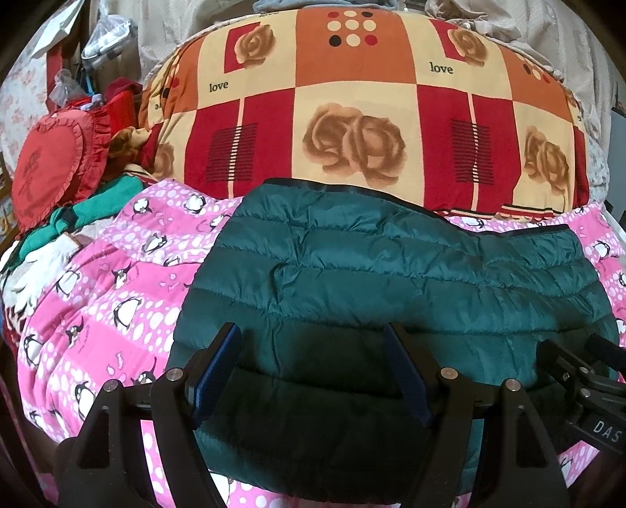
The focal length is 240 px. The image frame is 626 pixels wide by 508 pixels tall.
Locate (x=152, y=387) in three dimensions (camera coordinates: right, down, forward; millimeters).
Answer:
(-55, 43, 61)

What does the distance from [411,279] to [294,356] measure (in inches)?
3.45

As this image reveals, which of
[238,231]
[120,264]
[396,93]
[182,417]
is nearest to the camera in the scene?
[182,417]

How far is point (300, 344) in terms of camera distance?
125 mm

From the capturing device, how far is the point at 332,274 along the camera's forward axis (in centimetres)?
15.8

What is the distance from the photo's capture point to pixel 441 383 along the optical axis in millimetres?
66

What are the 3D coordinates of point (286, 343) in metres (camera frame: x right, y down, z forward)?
(-0.015, 0.045, 0.127)

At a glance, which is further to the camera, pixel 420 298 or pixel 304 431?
pixel 420 298

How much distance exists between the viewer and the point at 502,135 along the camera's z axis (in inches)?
13.84

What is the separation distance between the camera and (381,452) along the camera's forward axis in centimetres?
8.1

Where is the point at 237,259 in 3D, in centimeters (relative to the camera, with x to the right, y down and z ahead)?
(-5.6, -0.2, 17.1)

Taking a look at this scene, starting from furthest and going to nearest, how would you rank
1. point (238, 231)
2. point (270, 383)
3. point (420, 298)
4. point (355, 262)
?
point (238, 231) > point (355, 262) > point (420, 298) > point (270, 383)

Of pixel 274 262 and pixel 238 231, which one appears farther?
pixel 238 231

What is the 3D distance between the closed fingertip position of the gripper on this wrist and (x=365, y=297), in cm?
3.6

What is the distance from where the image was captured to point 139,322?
22.6cm

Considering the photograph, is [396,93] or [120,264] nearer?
[120,264]

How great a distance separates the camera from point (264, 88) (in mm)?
426

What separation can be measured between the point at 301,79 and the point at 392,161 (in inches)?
10.36

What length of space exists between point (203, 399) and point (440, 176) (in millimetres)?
491

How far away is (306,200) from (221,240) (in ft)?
0.263

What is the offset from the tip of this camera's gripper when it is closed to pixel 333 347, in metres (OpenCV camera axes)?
(0.011, 0.011, -0.008)

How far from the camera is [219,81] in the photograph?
1.403 feet

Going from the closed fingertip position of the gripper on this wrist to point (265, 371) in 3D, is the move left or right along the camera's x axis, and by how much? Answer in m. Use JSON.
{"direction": "left", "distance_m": 0.025}

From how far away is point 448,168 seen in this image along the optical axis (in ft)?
1.300

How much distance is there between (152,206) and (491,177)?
0.692 m

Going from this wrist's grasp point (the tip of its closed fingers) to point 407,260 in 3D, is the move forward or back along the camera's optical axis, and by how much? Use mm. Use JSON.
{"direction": "forward", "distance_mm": 27}

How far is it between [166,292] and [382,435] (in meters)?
0.289
